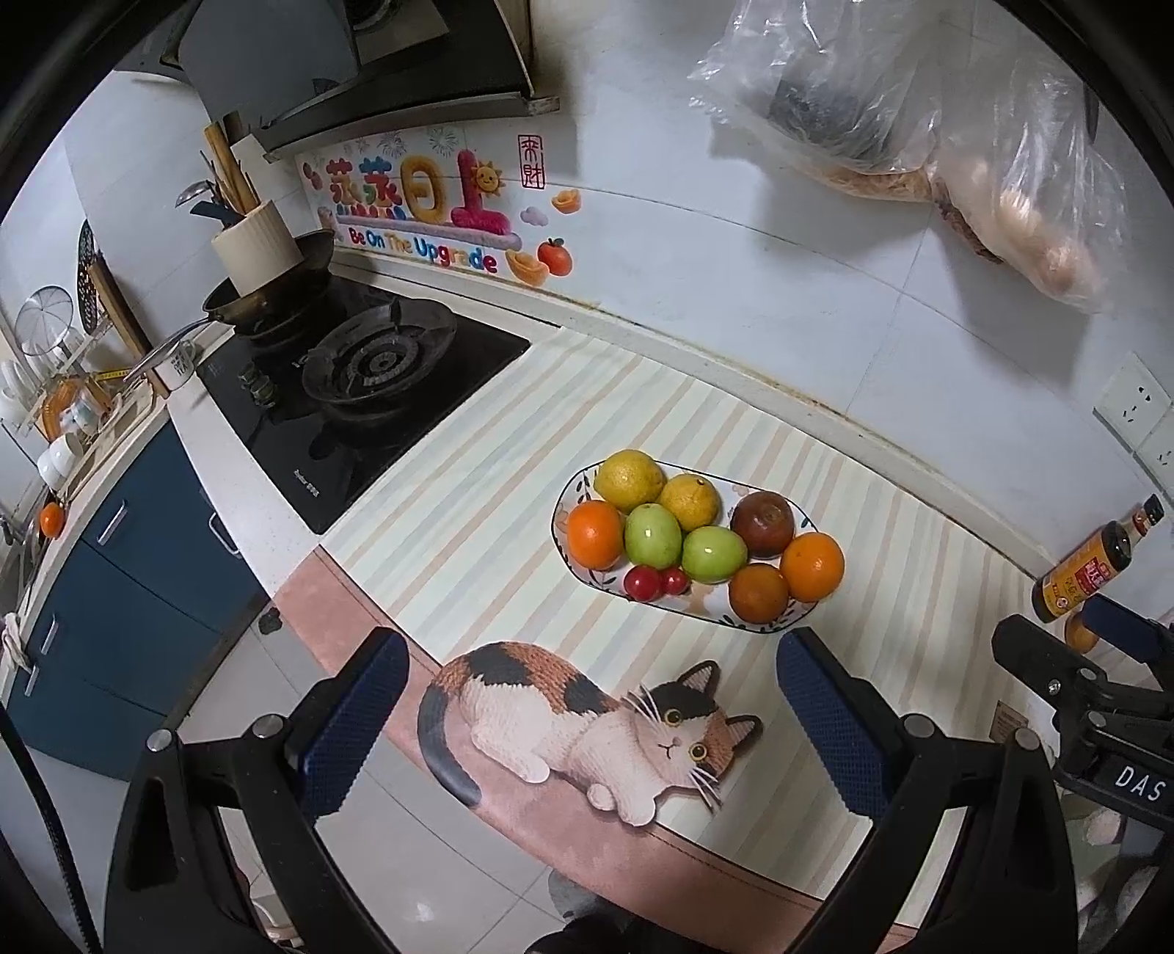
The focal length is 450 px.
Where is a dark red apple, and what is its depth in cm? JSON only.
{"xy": [764, 521], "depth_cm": 39.7}
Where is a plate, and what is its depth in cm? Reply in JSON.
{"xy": [706, 601], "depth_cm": 40.9}
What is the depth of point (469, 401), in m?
0.578
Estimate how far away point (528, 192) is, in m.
0.513
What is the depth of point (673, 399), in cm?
57.3
